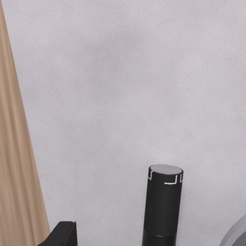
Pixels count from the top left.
(1) Tell me how far it is between the battery at (162, 205) and the surface at (119, 112). A rough figure will do.
Solution: 0.05 m
(2) How far away does the surface at (212, 13) sit from the point where this was shot? A rough figure will do.
Solution: 0.17 m
(3) How far is the battery at (162, 205) from me, looking through this camera? A rough figure will do.
Solution: 0.17 m
